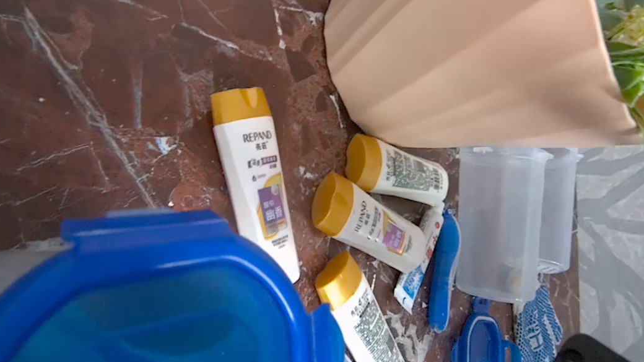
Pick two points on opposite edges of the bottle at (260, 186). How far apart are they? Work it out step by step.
Real size ≈ 3.6 cm
Endpoints: (229, 193), (284, 181)
Size in pixels = √((284 - 229)² + (193 - 181)²) = 56 px
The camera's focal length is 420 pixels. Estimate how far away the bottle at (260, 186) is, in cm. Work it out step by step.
Distance from the camera = focal length · real size / size in pixels = 420 · 3.6 / 56 = 27.0 cm
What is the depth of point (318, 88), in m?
0.335
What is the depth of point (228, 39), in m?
0.282
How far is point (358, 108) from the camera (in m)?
0.335
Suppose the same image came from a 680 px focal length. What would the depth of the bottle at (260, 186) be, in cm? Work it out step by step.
Distance from the camera = focal length · real size / size in pixels = 680 · 3.6 / 56 = 43.7 cm
